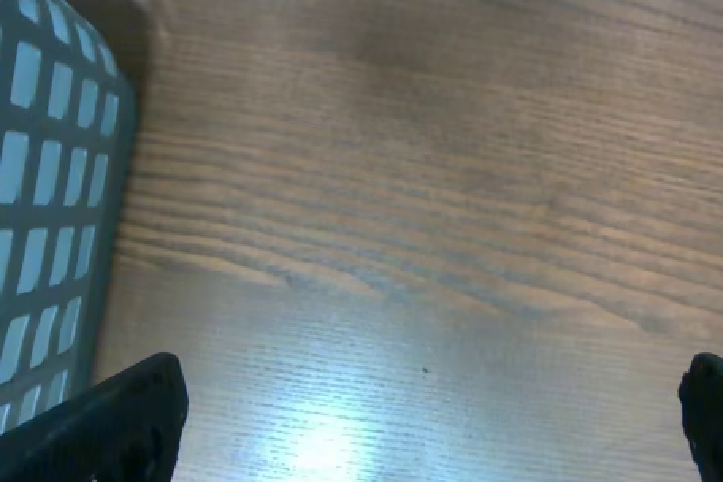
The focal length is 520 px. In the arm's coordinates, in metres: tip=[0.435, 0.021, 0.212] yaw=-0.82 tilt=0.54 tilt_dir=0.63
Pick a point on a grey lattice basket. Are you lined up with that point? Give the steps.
Grey lattice basket: pixel (24, 97)
Spot straight below the gripper: (398, 287)
Gap right in the image ≈ -0.142 m
Gap up in the image ≈ 0.078 m
Image right, in the arm's axes = (cos(yaw), sin(yaw)) = (cos(-0.82), sin(-0.82)) = (0.682, -0.731)
Image up, in the arm's axes = (-sin(yaw), cos(yaw)) = (0.731, 0.682)
Move = gap right × image right + gap up × image up = -0.142 × (0.682, -0.731) + 0.078 × (0.731, 0.682) = (-0.040, 0.157) m
Target = tip + move = (0.435, 0.021) + (-0.040, 0.157) = (0.395, 0.178) m
Length of the move = √((-0.040)² + 0.157²) = 0.162 m
Lined up (within 0.02 m)? 0.162 ≥ 0.02, so no
